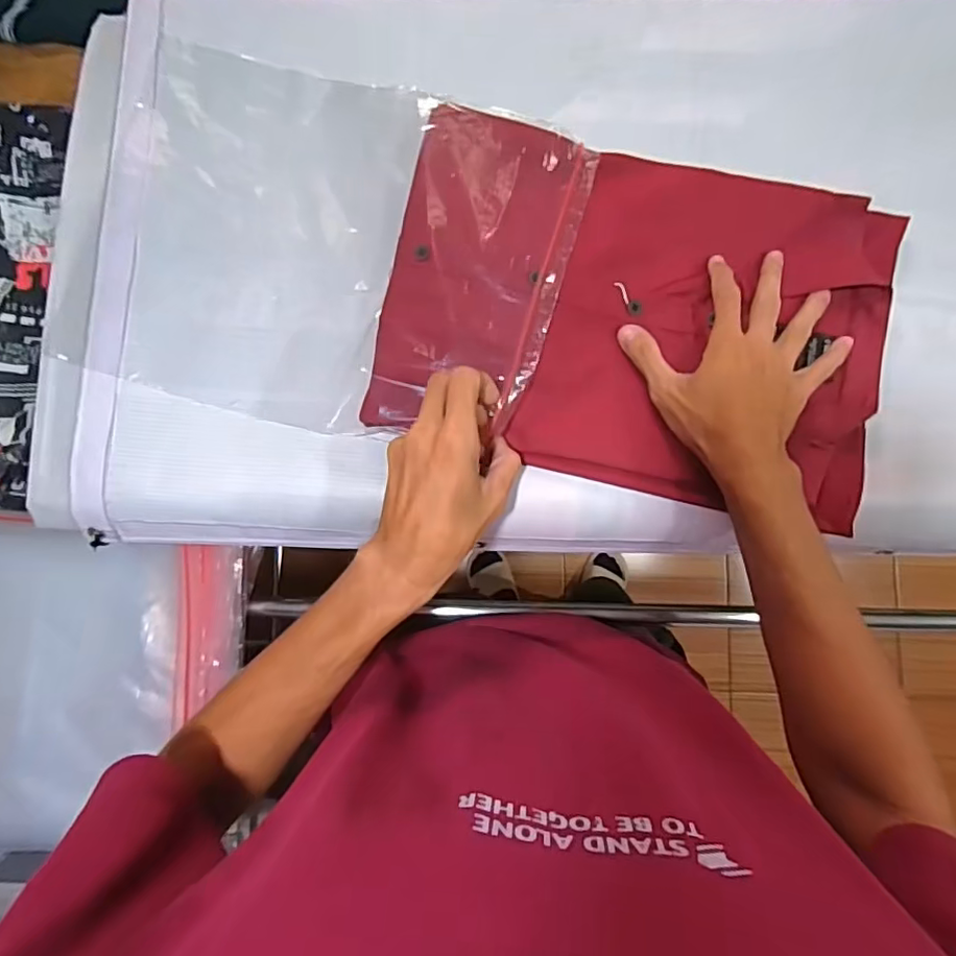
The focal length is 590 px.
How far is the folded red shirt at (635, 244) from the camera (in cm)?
45.2
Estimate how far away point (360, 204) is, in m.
0.451
